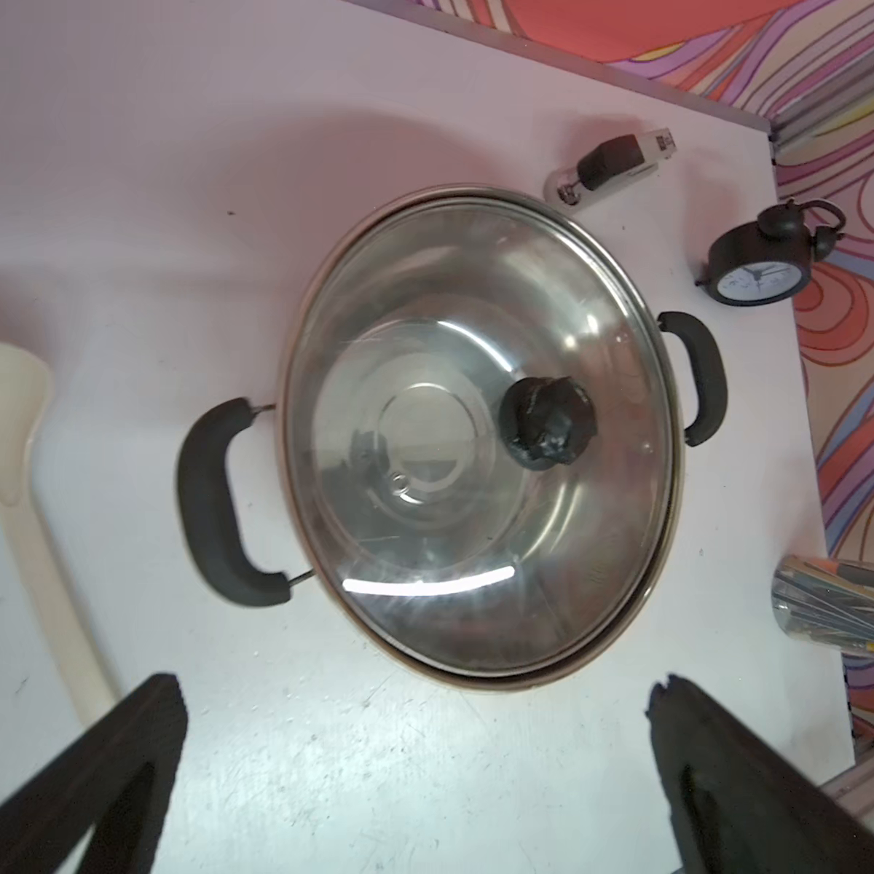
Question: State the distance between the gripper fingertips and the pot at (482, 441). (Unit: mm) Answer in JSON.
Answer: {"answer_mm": 309}

